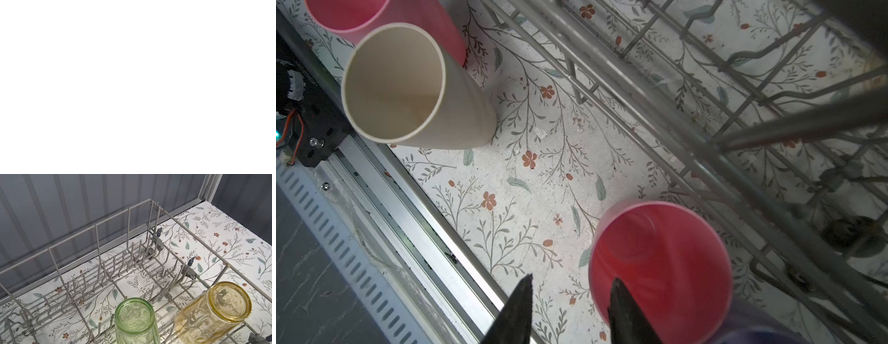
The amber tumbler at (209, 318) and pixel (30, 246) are 16.6 inches apart.
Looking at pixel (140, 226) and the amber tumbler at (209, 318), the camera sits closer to the amber tumbler at (209, 318).
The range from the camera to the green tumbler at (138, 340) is 10.1 inches.
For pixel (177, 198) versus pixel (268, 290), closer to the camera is pixel (268, 290).
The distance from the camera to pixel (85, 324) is 16.6 inches.
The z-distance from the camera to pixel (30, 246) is 17.4 inches.
